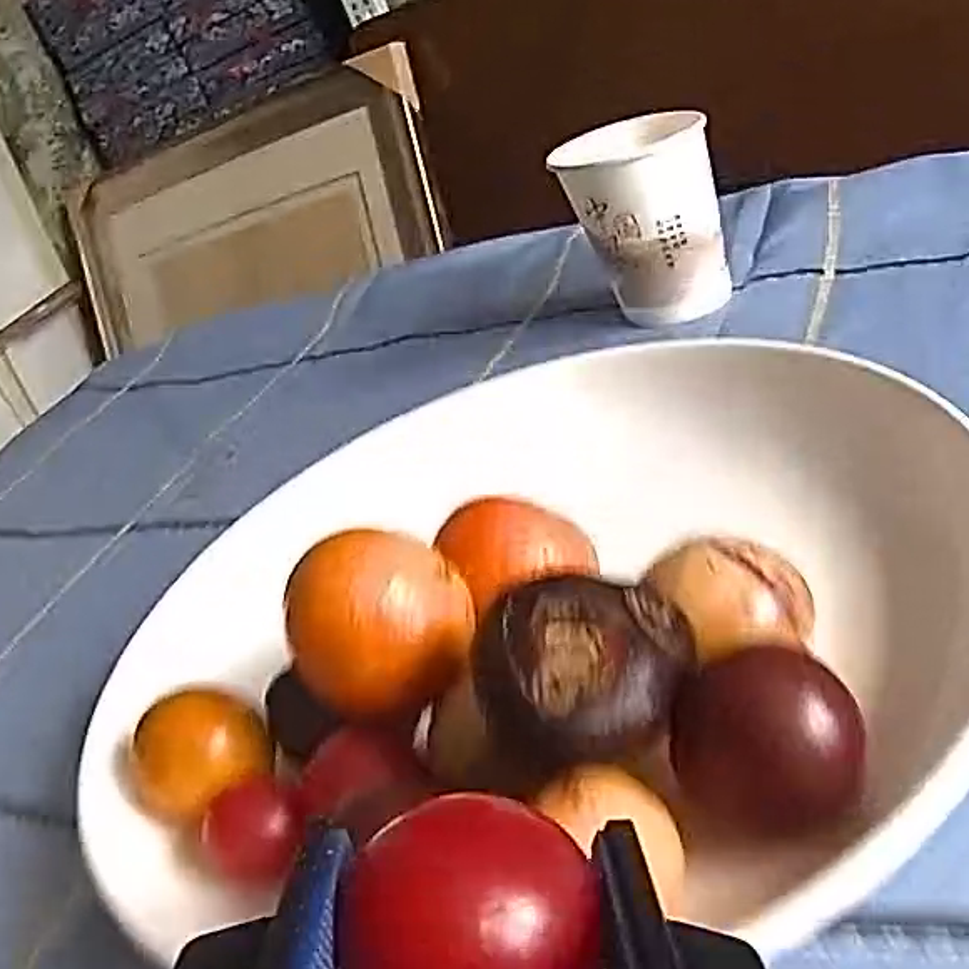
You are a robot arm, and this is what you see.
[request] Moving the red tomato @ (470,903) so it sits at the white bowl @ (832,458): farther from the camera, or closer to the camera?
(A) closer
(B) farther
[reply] B
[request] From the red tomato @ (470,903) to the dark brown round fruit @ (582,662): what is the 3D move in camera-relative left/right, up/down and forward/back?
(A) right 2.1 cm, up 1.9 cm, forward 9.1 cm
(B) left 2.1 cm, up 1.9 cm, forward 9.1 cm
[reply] A
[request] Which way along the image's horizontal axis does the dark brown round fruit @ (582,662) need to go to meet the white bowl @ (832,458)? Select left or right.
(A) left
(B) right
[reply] B
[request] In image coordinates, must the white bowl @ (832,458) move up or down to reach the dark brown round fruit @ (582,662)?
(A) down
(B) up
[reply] A
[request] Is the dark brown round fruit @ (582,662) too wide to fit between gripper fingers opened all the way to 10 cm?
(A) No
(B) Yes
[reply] A
